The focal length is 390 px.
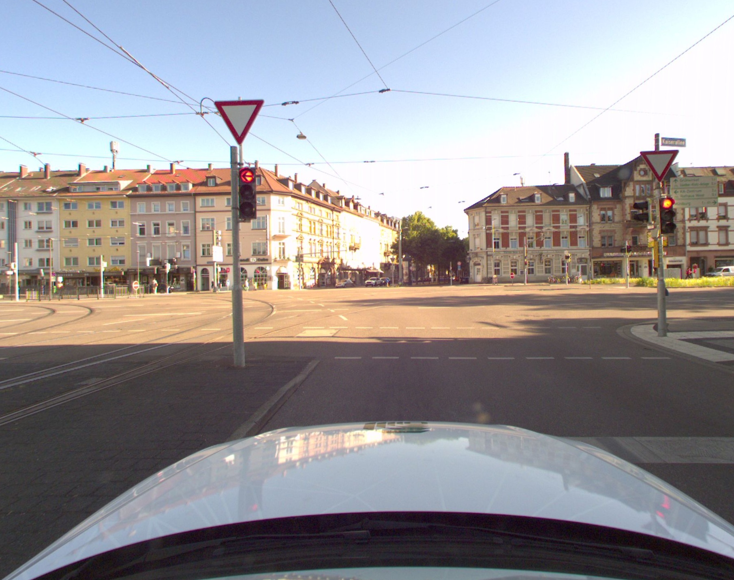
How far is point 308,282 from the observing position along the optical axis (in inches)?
2531

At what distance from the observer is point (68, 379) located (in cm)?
595

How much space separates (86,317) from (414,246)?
53818 millimetres

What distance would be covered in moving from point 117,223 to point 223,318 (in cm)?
5732

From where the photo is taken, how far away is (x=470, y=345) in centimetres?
807

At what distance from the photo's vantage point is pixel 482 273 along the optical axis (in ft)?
186

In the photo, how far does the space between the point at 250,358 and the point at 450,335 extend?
4597 mm

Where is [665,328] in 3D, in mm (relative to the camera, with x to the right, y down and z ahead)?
(7463, 958, 9415)

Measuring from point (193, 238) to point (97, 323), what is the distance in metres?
49.5

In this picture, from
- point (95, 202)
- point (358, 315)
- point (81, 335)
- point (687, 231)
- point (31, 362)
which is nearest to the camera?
point (31, 362)

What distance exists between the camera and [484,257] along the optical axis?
185 feet

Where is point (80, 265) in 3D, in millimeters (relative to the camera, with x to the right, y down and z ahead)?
(-42394, -3747, 61119)

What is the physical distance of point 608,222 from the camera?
180ft

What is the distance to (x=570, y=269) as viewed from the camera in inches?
2193

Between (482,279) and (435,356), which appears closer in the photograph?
(435,356)

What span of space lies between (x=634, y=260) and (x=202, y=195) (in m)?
68.0

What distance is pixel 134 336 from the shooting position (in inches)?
408

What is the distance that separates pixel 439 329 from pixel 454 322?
158 centimetres

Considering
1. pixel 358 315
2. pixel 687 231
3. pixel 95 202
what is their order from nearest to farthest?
pixel 358 315
pixel 687 231
pixel 95 202

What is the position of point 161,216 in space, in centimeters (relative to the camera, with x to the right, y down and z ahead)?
(-3040, -1087, 5997)

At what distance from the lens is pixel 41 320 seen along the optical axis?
15552 mm

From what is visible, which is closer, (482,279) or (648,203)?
(648,203)

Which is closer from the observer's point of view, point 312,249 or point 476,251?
point 476,251
